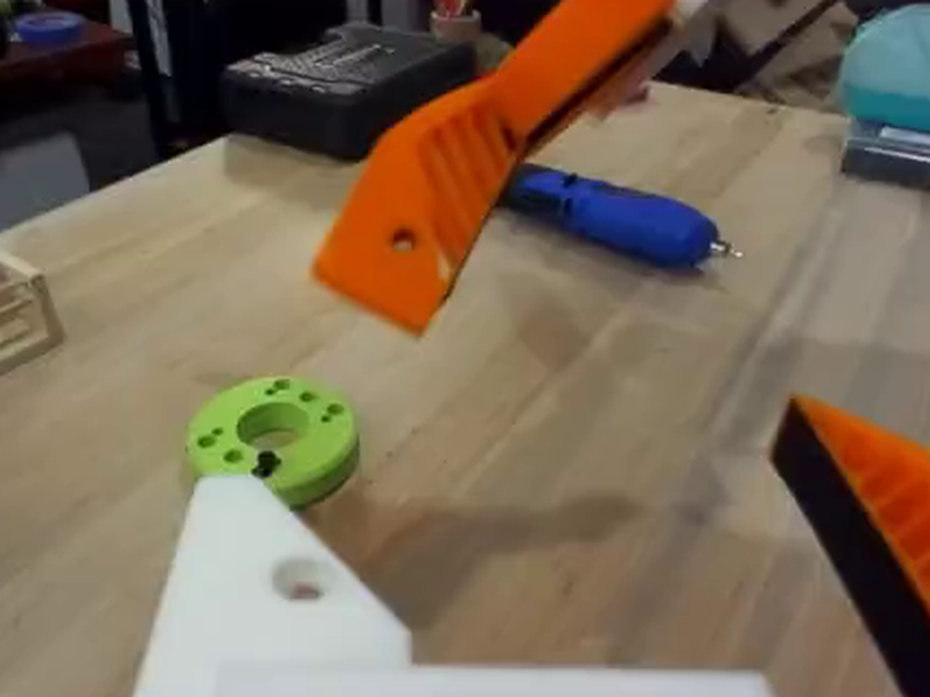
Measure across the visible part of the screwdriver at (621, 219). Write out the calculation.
Actual size ≈ 4.2 cm
Edge pixels: (612, 246), (631, 190)
Apparent size = √((631 − 612)² + (246 − 190)²) = 59 px
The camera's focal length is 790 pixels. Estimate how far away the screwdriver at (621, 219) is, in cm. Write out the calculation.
Depth = focal length × actual size / apparent size = 790 × 4.2 / 59 = 56.2 cm
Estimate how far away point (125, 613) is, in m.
0.35
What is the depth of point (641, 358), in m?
0.49
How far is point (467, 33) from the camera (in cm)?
91.0
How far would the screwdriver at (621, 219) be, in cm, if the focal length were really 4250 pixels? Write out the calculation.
Depth = focal length × actual size / apparent size = 4250 × 4.2 / 59 = 302.5 cm
